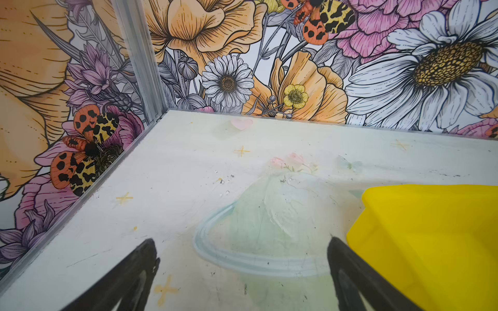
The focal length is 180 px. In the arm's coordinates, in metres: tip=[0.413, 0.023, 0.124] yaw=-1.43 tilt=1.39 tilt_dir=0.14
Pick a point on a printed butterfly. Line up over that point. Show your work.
Printed butterfly: pixel (73, 167)
Where the gripper would land: below the picture
Error right in the picture ≈ -0.272 m
Error up in the picture ≈ 0.171 m
Picture right, in the arm's axes = (cos(yaw), sin(yaw)) = (cos(-1.43), sin(-1.43)) = (0.140, -0.990)
Picture up, in the arm's axes = (-sin(yaw), cos(yaw)) = (0.990, 0.140)
Move = error right × picture right + error up × picture up = -0.272 × (0.140, -0.990) + 0.171 × (0.990, 0.140) = (0.131, 0.293) m
Goal = tip + move = (0.413, 0.023) + (0.131, 0.293) = (0.544, 0.316) m
Length of the move = √(0.131² + 0.293²) = 0.321 m
Lined up before the move (within 0.02 m)? 0.321 ≥ 0.02, so no
